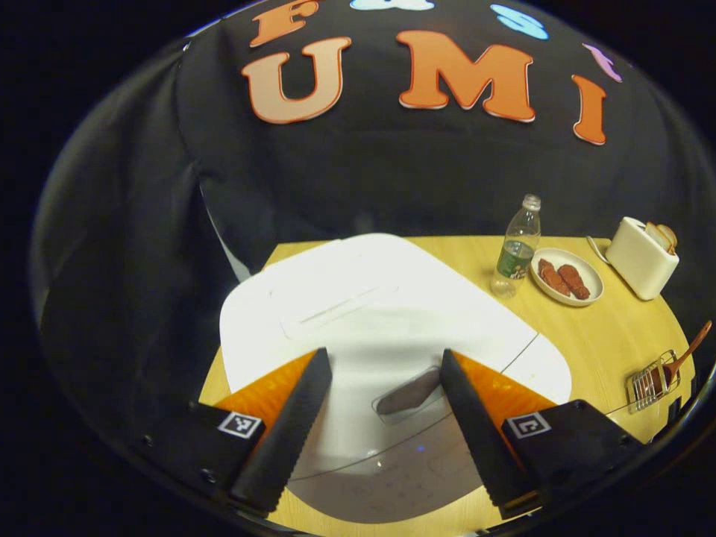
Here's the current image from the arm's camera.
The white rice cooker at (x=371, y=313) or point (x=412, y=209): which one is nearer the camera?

white rice cooker at (x=371, y=313)

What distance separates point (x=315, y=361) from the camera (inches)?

5.4

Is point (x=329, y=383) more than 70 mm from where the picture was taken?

Yep.

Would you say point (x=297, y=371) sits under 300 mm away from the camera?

Yep.

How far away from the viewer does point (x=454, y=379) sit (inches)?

4.7

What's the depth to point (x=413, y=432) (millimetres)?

110

